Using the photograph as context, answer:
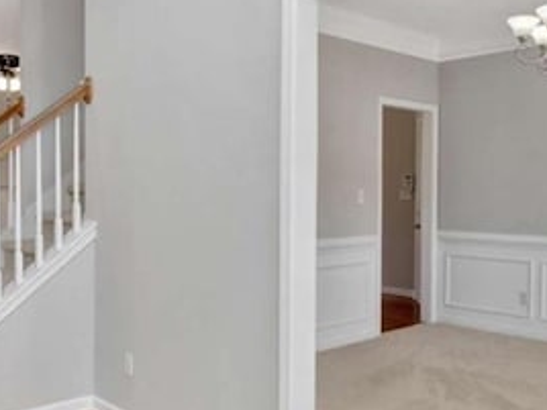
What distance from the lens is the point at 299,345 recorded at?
261 centimetres

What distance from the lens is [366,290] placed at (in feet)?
18.1

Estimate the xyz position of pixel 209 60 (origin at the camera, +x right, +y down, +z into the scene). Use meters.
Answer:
(-0.30, -0.69, 2.97)

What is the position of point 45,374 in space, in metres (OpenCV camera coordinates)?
(-1.26, 0.94, 3.71)

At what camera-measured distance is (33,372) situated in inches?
144

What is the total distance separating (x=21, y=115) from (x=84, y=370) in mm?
1887

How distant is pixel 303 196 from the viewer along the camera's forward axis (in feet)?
8.45

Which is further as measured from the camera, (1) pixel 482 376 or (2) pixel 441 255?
(2) pixel 441 255

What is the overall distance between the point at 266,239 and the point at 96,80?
1.77 meters

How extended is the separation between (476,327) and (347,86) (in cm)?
251

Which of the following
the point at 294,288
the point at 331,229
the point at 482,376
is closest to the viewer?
the point at 294,288

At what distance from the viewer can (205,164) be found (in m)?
3.01

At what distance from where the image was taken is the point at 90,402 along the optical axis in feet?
12.7

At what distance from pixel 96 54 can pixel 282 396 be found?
2345mm

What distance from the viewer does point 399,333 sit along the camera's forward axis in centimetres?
564

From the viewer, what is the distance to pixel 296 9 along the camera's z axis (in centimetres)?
251

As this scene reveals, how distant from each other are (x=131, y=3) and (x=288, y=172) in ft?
5.28

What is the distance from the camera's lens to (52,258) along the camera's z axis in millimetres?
3710

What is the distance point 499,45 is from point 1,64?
4.66 m

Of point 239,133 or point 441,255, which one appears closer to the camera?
point 239,133

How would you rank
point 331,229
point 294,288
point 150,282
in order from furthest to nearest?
1. point 331,229
2. point 150,282
3. point 294,288

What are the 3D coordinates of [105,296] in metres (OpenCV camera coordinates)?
(-0.96, 0.52, 3.77)

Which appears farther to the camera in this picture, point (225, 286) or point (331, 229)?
point (331, 229)
